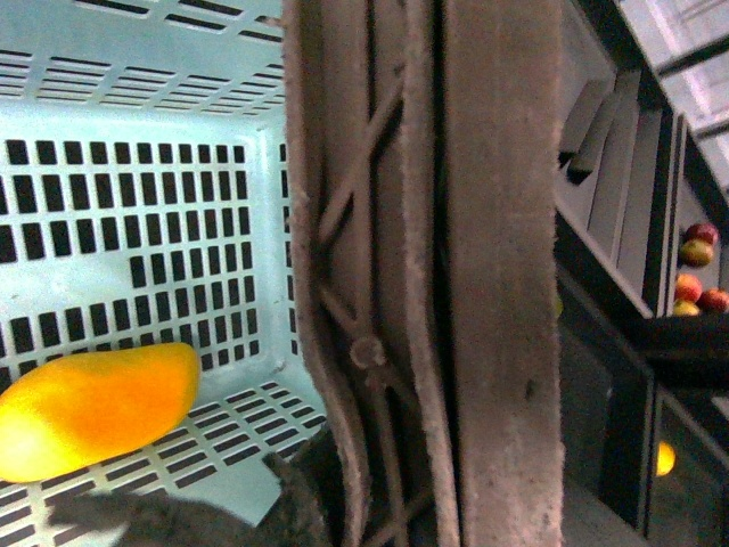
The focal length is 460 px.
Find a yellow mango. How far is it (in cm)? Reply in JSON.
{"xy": [84, 409], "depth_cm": 24.5}
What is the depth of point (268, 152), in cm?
33.9
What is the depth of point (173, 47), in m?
0.194
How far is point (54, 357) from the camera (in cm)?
27.6
